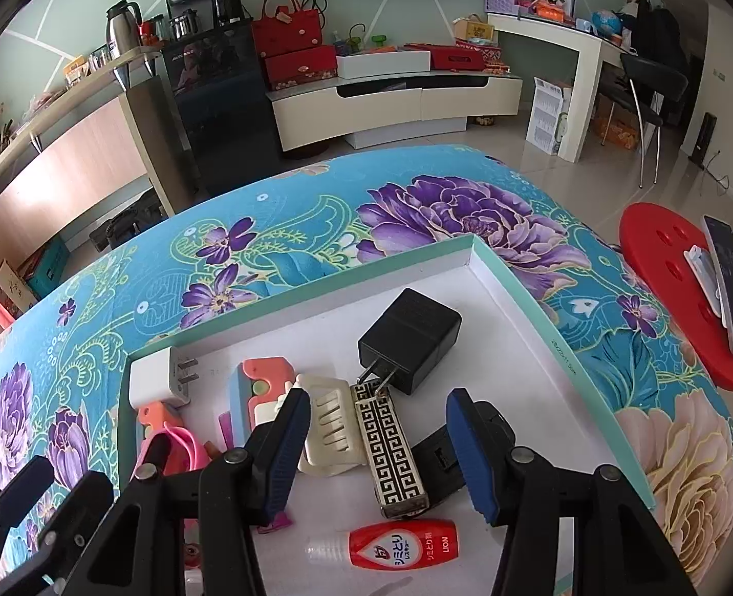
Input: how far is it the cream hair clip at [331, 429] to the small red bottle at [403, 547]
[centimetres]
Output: 6.8 centimetres
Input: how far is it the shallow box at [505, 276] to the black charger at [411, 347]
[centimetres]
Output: 9.1 centimetres
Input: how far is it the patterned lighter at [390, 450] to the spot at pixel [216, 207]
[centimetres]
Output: 32.6 centimetres
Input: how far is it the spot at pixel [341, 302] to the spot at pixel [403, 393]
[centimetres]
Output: 8.1 centimetres
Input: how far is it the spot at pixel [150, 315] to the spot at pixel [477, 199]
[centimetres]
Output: 34.0 centimetres
